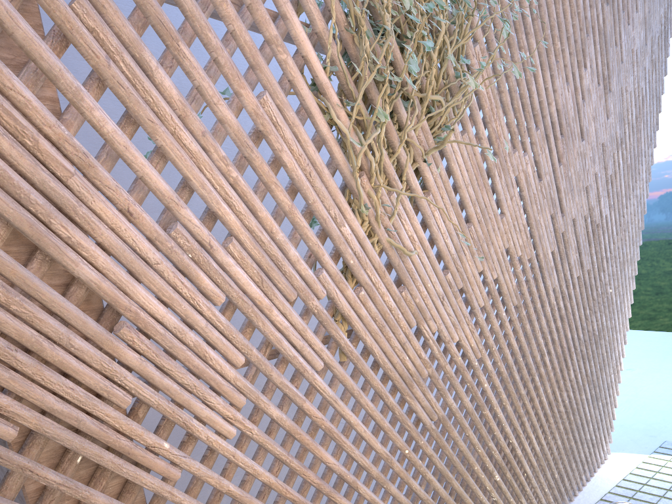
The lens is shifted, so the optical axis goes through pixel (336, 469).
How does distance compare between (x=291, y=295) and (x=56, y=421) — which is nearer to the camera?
(x=56, y=421)

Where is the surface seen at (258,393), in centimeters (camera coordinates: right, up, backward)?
(-20, 19, -136)

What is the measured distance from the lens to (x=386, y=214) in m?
1.63

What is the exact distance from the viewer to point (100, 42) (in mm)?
925

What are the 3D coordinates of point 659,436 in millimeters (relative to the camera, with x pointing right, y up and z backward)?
(3231, 323, -5386)

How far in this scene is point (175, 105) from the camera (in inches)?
41.2

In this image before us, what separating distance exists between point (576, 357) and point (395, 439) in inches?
88.9

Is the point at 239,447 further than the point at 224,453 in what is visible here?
Yes

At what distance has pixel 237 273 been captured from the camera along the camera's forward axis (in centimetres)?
124

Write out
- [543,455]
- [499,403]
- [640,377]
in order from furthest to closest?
[640,377] → [543,455] → [499,403]

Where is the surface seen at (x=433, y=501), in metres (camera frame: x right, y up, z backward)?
(0.41, -0.14, -2.28)

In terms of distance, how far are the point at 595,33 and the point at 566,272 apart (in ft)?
3.62

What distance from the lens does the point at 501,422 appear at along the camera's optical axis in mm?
2732

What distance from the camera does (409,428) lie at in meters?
2.00

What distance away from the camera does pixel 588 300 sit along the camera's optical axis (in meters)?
3.51

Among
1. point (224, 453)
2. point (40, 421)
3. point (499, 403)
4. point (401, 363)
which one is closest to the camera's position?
point (40, 421)

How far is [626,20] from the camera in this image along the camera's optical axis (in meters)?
2.97

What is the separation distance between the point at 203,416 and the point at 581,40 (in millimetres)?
2764

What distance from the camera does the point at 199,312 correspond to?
120cm

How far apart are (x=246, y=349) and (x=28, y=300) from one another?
1.63 feet

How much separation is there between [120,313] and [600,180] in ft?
10.5

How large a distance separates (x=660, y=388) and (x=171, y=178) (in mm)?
6644
